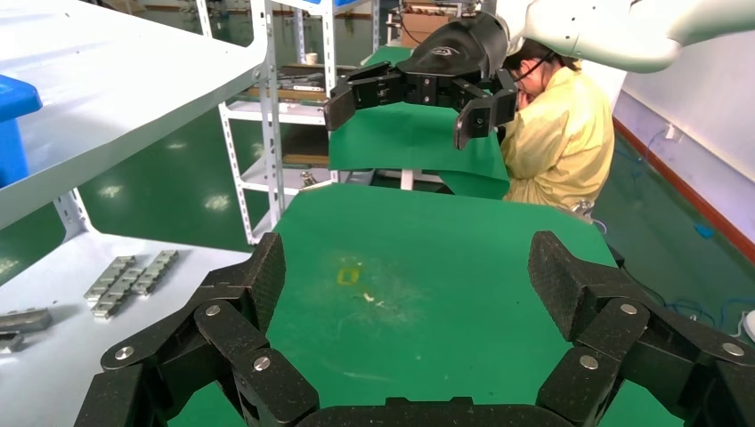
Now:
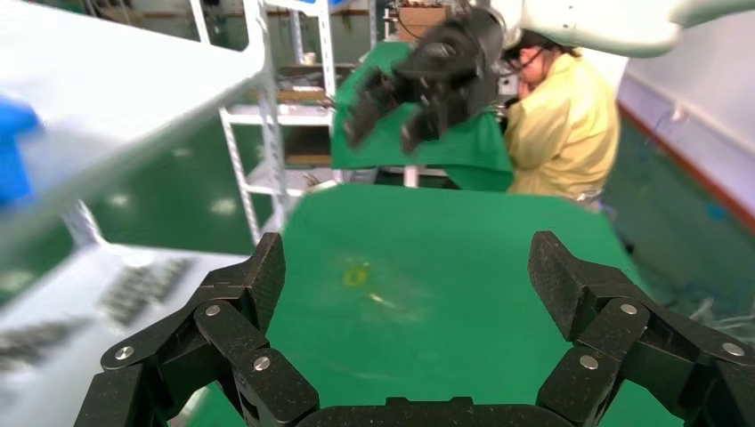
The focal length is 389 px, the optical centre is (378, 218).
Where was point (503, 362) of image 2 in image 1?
[495, 366]
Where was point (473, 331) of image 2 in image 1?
[465, 334]
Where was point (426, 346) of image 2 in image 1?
[418, 347]
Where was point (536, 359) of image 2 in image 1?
[527, 365]
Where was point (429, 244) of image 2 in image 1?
[425, 246]
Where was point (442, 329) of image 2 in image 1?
[435, 331]
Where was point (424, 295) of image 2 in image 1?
[417, 297]
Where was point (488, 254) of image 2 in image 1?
[483, 259]
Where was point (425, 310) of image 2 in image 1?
[418, 311]
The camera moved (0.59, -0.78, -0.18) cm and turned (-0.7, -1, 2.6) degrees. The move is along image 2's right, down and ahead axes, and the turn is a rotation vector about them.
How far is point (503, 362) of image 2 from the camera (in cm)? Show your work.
Match in image 1: (495, 366)
Lens distortion: small
Corrected for the turn = (495, 366) rotated by (0.7, 1, -2.6) degrees = (508, 356)
Disparity in y = 356 - 362 = -6 px, too small to triangulate
Depth by eye ≈ 48.7 cm
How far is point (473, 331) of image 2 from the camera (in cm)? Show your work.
Match in image 1: (465, 334)
Lens distortion: small
Corrected for the turn = (465, 334) rotated by (0.7, 1, -2.6) degrees = (477, 325)
Disparity in y = 325 - 331 = -6 px, too small to triangulate
Depth by eye ≈ 52.8 cm
